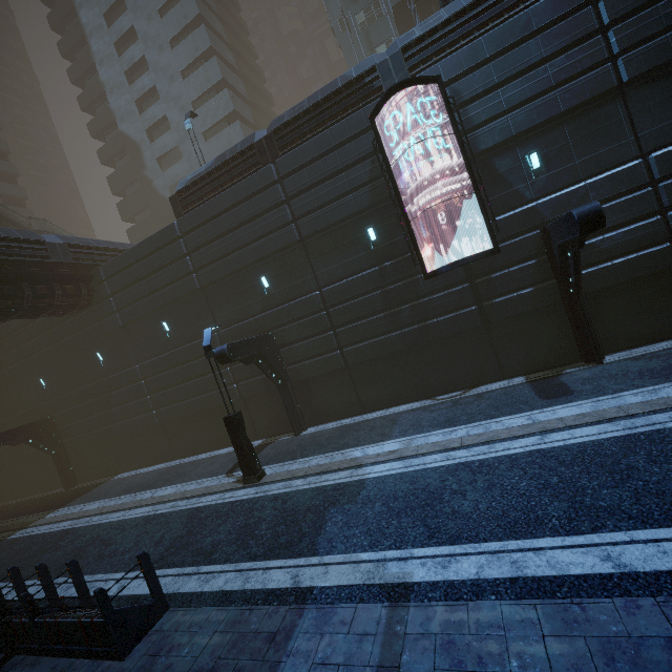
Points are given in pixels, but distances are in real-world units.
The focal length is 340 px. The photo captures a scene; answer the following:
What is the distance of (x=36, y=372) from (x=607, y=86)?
32.9m

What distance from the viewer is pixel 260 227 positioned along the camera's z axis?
15391mm

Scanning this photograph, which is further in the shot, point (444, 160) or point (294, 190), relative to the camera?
point (294, 190)

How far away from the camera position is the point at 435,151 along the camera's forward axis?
41.4ft

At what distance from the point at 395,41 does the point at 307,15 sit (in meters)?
63.6

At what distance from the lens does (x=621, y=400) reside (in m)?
8.45

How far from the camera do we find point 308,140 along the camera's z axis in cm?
1461

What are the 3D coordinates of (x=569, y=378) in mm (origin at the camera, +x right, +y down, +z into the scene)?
(7627, 1388, 10969)

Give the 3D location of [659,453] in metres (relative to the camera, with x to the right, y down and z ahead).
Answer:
(5.91, 2.14, 6.13)

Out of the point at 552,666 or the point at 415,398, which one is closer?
the point at 552,666

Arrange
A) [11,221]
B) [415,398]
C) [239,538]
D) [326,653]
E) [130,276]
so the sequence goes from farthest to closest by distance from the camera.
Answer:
[11,221] > [130,276] > [415,398] > [239,538] > [326,653]

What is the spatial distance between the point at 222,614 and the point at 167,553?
3.85 meters

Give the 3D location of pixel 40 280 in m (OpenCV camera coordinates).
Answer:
(-14.93, -2.78, 16.97)

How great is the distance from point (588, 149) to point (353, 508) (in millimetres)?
13484

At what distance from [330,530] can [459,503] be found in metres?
2.82

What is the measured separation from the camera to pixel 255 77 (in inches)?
1567

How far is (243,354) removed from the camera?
44.0ft

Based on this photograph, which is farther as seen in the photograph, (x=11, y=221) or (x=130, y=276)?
(x=11, y=221)

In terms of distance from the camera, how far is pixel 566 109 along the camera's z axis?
11.1 m

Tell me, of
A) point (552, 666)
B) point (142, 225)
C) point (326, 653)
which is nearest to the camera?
point (552, 666)

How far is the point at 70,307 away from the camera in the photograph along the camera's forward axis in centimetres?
1897

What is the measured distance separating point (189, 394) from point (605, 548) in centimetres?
1789

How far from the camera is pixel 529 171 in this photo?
39.0ft
